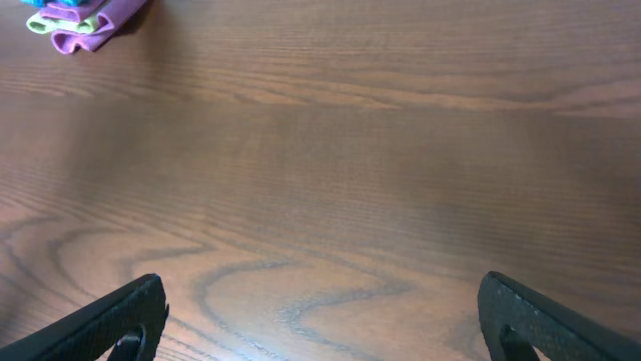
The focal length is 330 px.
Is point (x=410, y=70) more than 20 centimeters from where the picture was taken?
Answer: Yes
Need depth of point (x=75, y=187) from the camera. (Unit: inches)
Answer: I'd estimate 16.2 inches.
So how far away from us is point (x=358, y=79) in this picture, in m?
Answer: 0.377 meters from the camera.
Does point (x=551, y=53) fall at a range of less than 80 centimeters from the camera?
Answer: Yes
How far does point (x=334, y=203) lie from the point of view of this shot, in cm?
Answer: 31.9 centimeters, roughly.
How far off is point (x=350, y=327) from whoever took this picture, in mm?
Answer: That's 269 millimeters.
